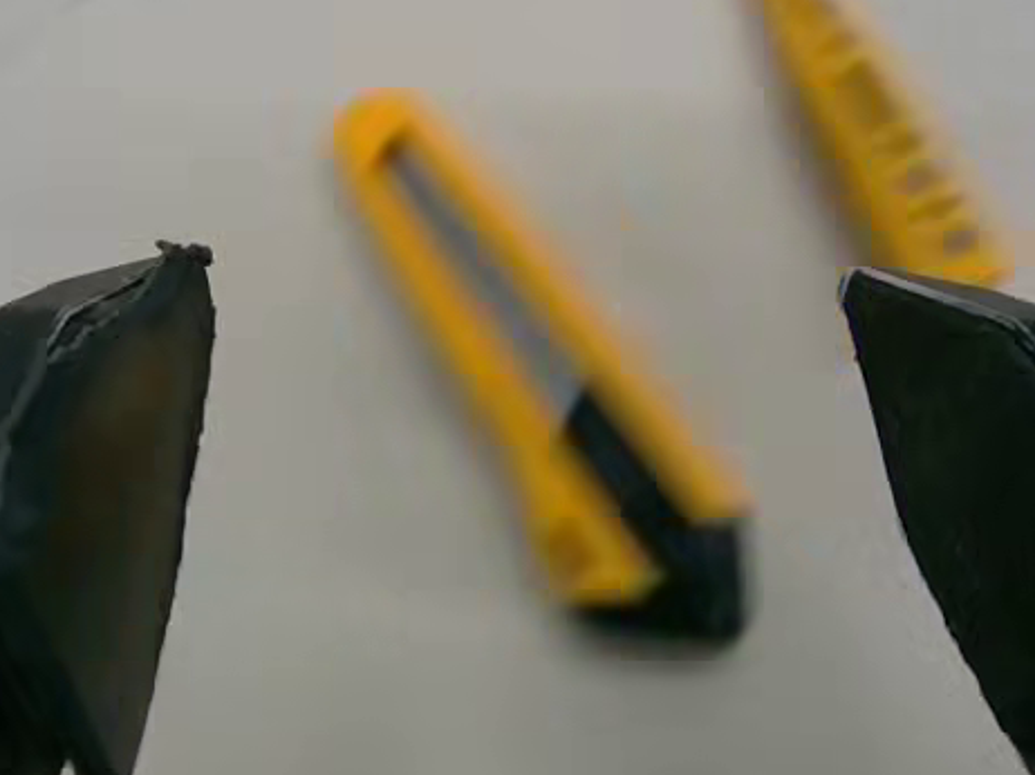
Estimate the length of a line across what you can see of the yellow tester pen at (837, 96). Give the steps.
True size ≈ 2.2 cm
Opposite edges: (807, 112), (892, 68)
Size in pixels = sqrt((892 - 807)^2 + (112 - 68)^2) = 96 px
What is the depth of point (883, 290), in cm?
9.1
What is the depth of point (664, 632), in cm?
15.5
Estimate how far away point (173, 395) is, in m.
0.084
